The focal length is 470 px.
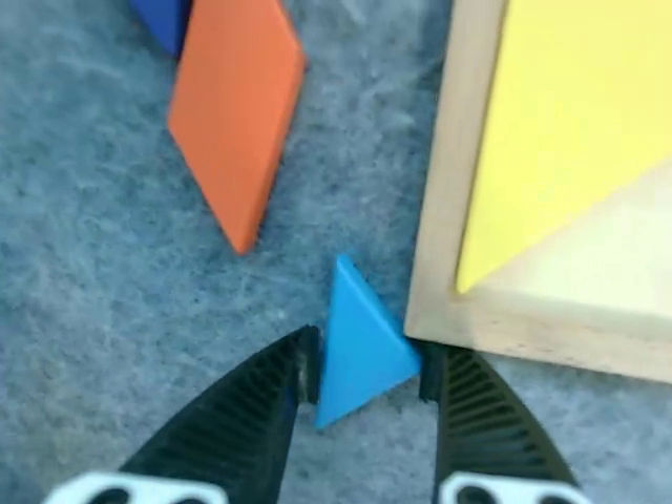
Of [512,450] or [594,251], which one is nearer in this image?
[512,450]

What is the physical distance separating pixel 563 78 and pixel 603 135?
0.014 m

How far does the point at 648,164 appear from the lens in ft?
0.304

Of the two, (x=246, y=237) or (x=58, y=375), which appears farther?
(x=58, y=375)

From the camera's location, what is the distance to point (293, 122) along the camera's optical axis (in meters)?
0.112

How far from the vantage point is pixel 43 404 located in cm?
14.3

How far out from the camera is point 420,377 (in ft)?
0.374

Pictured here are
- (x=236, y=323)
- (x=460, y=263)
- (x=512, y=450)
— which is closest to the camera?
(x=512, y=450)

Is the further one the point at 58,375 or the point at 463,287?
the point at 58,375

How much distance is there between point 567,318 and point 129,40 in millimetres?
120

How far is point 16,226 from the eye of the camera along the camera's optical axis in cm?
12.9

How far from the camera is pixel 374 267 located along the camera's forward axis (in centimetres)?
11.7

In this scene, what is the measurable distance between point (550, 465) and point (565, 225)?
0.172 ft

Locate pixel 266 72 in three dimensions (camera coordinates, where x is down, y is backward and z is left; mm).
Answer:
(-38, -100, 17)

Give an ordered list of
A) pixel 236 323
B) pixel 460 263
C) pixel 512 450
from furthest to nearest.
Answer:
pixel 236 323, pixel 460 263, pixel 512 450

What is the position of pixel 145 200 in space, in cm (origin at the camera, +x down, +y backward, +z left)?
(-1.3, -12.1, 5.2)

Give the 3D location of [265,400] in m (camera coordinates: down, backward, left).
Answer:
(0.030, -0.095, 0.016)

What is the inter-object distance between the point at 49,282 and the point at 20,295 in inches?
0.44

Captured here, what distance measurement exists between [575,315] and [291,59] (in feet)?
0.277

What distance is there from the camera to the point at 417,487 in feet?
0.429

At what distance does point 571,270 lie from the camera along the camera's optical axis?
10.9 cm

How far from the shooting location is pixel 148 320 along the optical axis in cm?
13.0

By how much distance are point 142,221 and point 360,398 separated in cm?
7.2
